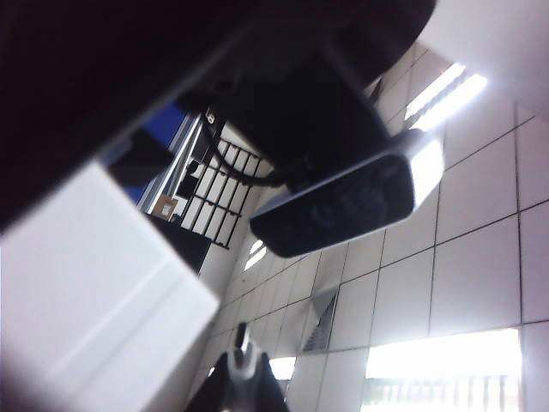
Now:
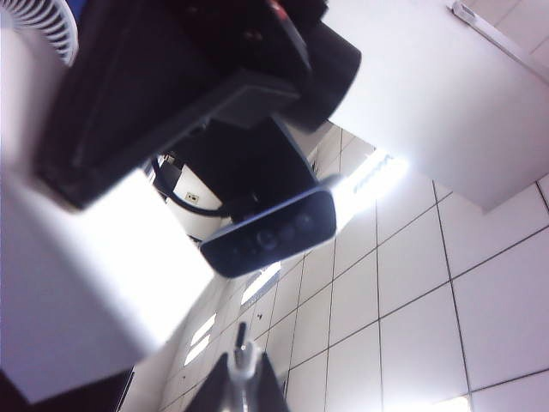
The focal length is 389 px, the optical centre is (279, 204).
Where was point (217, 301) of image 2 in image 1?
hidden
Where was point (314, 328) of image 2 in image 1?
[367, 248]
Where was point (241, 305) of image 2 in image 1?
hidden
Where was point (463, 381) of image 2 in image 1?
[516, 313]
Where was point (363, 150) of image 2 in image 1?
[437, 65]
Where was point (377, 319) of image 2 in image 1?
[433, 246]
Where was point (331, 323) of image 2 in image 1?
[385, 245]
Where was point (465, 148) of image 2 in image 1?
out of view
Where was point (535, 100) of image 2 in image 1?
out of view
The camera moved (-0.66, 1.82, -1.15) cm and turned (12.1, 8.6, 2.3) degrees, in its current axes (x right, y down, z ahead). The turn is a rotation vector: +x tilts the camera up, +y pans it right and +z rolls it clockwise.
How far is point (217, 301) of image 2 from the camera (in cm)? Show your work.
In image 1: hidden, so can't triangulate
Depth: about 474.7 cm
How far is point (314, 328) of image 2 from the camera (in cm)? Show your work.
In image 1: (367, 248)
Lens distortion: small
Without the rotation = (367, 248) rotated by (-12.1, -8.6, -2.3) degrees = (313, 330)
Shift in y = 330 - 328 = 2 px, too small to triangulate
Depth: about 268.1 cm
